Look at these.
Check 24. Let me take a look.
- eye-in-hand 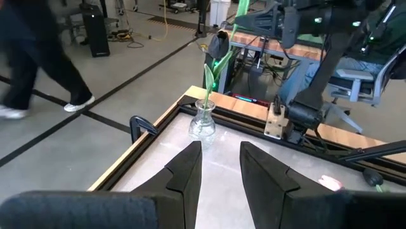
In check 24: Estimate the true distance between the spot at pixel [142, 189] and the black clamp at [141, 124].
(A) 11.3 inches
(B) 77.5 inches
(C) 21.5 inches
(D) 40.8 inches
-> C
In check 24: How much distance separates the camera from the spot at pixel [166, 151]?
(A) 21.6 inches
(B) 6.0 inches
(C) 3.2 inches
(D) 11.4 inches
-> A
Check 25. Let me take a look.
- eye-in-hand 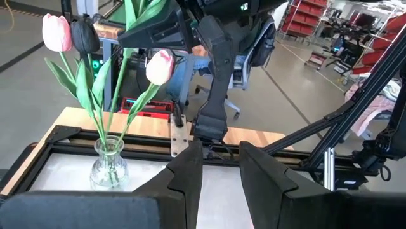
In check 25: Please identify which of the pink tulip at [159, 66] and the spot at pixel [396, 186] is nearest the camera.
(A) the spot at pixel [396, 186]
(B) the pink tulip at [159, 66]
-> B
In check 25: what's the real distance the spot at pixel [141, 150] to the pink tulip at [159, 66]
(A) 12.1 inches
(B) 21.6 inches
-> A
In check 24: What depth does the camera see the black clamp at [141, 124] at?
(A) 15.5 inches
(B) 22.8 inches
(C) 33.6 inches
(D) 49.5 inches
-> B
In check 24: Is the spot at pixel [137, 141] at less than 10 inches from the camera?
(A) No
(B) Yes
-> A
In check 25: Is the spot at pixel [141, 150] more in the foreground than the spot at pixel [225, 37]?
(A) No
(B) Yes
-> A
